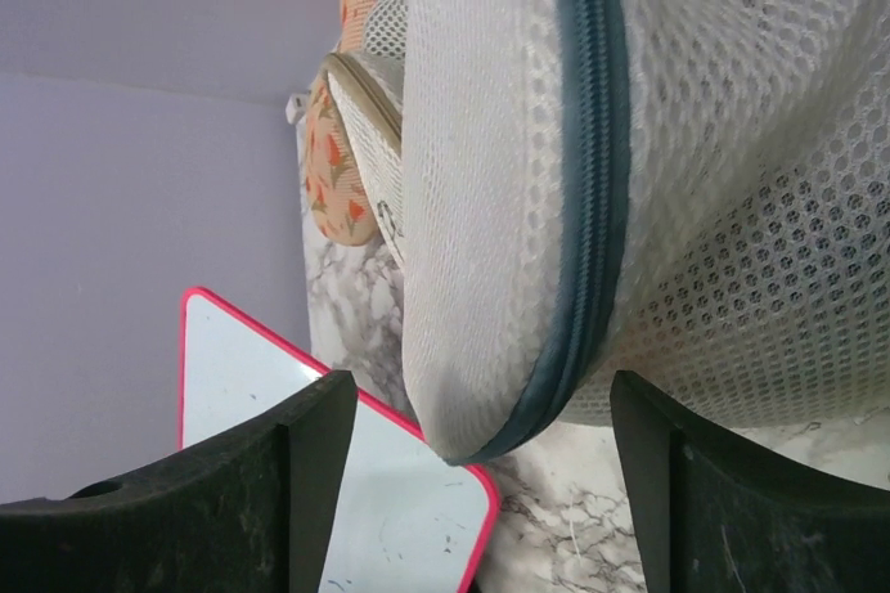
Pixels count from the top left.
sideways alignment to the whiteboard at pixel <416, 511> (cm; positive means left) = 5.3
the laundry bag at pixel <715, 176> left or right of hand = right
the whiteboard approach depth from the jaw tips (cm) = 5.7
